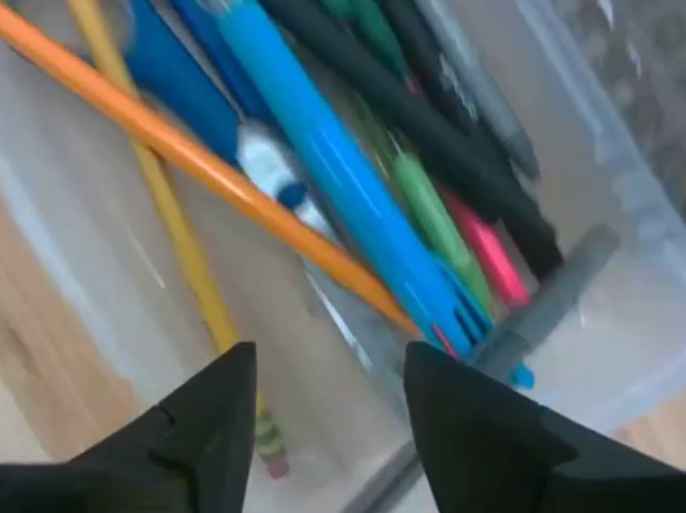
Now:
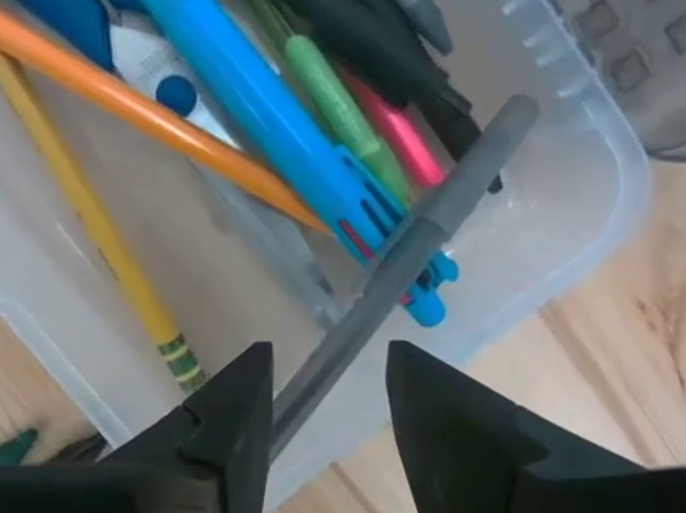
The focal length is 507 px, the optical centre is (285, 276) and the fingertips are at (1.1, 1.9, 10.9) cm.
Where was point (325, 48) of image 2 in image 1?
[428, 169]
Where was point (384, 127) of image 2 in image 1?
[475, 244]
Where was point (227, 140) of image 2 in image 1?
[331, 238]
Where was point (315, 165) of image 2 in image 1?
[409, 265]
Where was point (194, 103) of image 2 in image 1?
[308, 205]
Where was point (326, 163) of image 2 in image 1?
[419, 265]
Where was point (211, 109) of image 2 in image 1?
[323, 211]
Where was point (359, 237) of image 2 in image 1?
[448, 341]
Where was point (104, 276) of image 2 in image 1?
[206, 348]
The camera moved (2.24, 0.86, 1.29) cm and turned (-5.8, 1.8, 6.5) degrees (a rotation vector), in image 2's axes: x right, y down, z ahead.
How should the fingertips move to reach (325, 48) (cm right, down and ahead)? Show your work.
Same point in image 1: (428, 169)
Lens distortion: small
With the camera's turn undone = (428, 169) rotated by (5.8, -1.8, -6.5) degrees = (399, 100)
Disparity in x = 399 - 325 = 74 px
Pixels from centre = 399 - 285 = 114 px
Depth = (focal length · move right - pixels from centre · move ahead) / disparity = (507 · 2.24 - 114 · 1.29) / 74 = (1135.68 - 147.06) / 74 = 988.62 / 74 = 13.4 cm
Right of the camera = (x - centre x) · depth / focal length = (325 - 285) · 13.4 / 507 = 1.1 cm
Down from the camera = (y - centre y) · depth / focal length = (48 - 276) · 13.4 / 507 = -6.0 cm
From the fingertips = (right, down, depth) - fingertips = (1.1, -6.0, 13.4) - (1.1, 1.9, 10.9) = (0.0, -7.9, 2.5) cm
Between the fingers? no
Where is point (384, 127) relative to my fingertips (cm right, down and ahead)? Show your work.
Same point in image 1: (475, 244)
Lens distortion: small
With the camera's turn undone = (475, 244) rotated by (5.8, -1.8, -6.5) degrees = (452, 172)
Disparity in x = 452 - 384 = 68 px
Pixels from centre = 452 - 285 = 167 px
Depth = (focal length · move right - pixels from centre · move ahead) / disparity = (507 · 2.24 - 167 · 1.29) / 68 = (1135.68 - 215.43) / 68 = 920.25 / 68 = 13.5 cm
Right of the camera = (x - centre x) · depth / focal length = (384 - 285) · 13.5 / 507 = 2.6 cm
Down from the camera = (y - centre y) · depth / focal length = (127 - 276) · 13.5 / 507 = -4.0 cm
From the fingertips = (right, down, depth) - fingertips = (2.6, -4.0, 13.5) - (1.1, 1.9, 10.9) = (1.5, -5.9, 2.6) cm
Between the fingers? no
